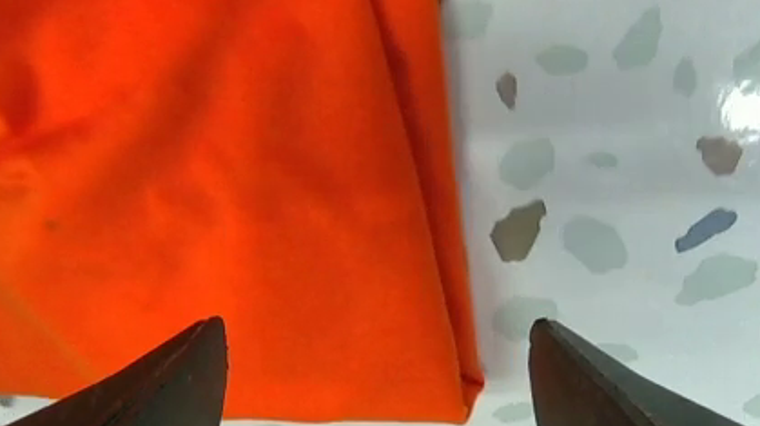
The side offset from the fingertips to the orange cloth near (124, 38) works out to 59 millimeters to the left.
Only counting the approach direction, the orange cloth is forward of the fingertip plane by 62 millimeters.
